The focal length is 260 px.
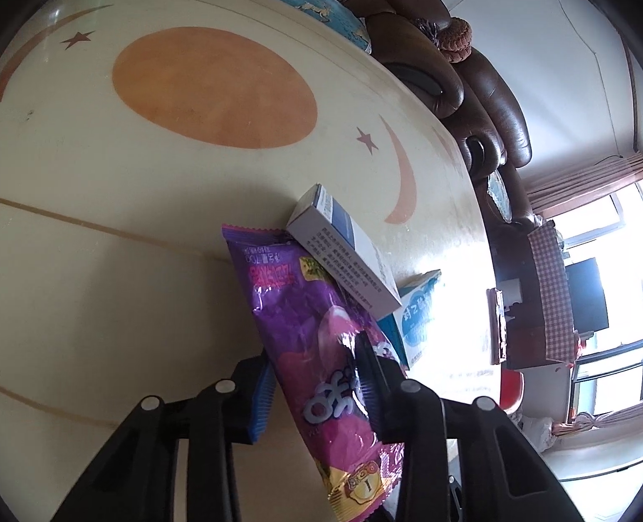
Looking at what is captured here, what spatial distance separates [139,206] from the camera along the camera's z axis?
0.114m

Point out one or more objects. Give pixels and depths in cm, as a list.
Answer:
- blue medicine box [419,318]: 21.0 cm
- purple-pink snack wrapper [303,326]: 10.9 cm
- round table [112,243]: 10.0 cm

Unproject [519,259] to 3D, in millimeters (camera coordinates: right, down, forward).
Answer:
(1864, -47, 1876)

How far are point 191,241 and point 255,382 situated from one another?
8.9 cm

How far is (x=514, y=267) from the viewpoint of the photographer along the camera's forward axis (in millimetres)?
1911

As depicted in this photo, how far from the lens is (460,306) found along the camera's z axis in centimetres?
33.0

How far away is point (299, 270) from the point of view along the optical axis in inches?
4.99

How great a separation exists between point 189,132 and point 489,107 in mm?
2060

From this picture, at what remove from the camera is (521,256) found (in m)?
1.856

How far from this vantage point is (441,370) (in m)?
0.258

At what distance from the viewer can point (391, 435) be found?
58 mm

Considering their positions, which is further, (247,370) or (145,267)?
(145,267)

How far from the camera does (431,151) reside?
1.440 ft

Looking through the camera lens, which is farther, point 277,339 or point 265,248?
point 265,248

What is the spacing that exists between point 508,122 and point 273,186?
87.72 inches

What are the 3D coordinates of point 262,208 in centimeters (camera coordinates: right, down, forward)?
(-3.9, -3.6, 16.6)

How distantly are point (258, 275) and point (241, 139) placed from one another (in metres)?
0.117

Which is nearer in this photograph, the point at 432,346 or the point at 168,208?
the point at 168,208
